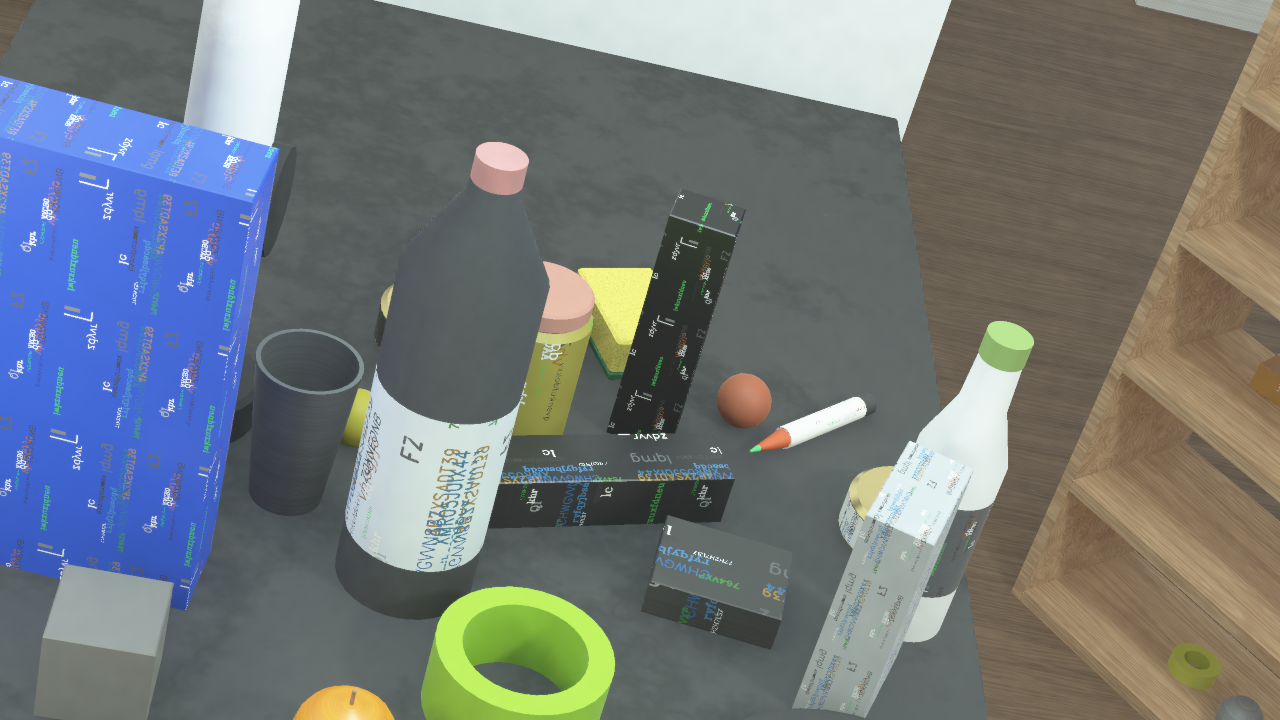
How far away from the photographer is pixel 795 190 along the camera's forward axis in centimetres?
193.6

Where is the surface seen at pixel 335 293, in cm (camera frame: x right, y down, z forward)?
(-22.4, -4.9, 164.6)

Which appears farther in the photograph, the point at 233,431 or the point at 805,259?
the point at 805,259

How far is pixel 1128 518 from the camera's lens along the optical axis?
2.580 m

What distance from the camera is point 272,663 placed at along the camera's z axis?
4.342 feet

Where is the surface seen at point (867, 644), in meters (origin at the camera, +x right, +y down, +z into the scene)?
(0.138, 0.172, 1.353)

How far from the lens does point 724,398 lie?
161.1 cm

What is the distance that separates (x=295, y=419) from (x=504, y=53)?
71.2 centimetres

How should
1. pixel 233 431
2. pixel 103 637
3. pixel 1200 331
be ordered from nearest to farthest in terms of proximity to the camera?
pixel 103 637 < pixel 233 431 < pixel 1200 331

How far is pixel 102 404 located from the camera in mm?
1261

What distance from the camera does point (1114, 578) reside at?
2.779 m

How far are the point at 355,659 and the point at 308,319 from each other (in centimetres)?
34.7

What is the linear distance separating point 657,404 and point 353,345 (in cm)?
22.4

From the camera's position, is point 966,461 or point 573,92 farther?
point 573,92

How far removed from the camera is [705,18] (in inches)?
80.24

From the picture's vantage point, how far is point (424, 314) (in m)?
1.260

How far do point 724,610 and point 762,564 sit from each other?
2.06 inches
